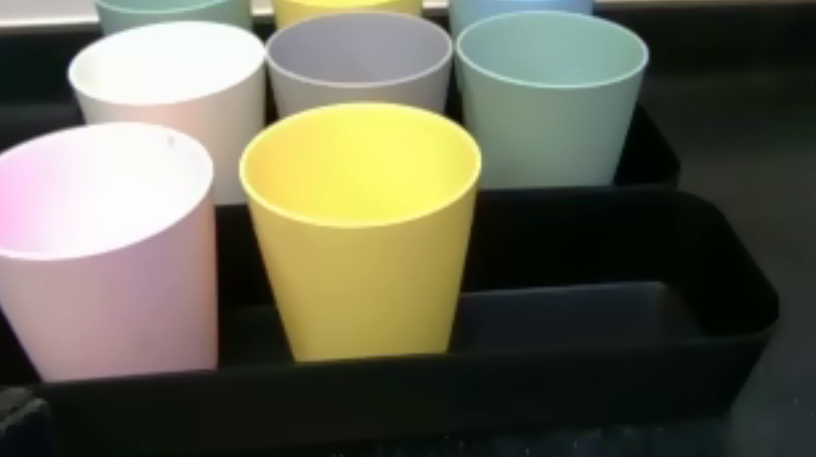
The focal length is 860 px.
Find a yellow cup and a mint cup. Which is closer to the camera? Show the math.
Yellow cup: at (360, 171), depth ≈ 30.2 cm
Mint cup: at (548, 62), depth ≈ 38.6 cm
Depths: 30.2 < 38.6
Closer: yellow cup
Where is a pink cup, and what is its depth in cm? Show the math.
Position in the image: (86, 205)
Opposite edges: (79, 128), (99, 375)
Apparent span = √((99 - 79)² + (375 - 128)²) = 248 px
True span ≈ 8.1 cm
Distance from the camera = focal length · true span / apparent span = 860 · 8.1 / 248 = 28.1 cm
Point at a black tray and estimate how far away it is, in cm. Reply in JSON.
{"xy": [617, 312], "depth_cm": 33.8}
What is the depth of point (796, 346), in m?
0.325
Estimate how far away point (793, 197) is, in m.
0.410
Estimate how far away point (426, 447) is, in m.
0.286
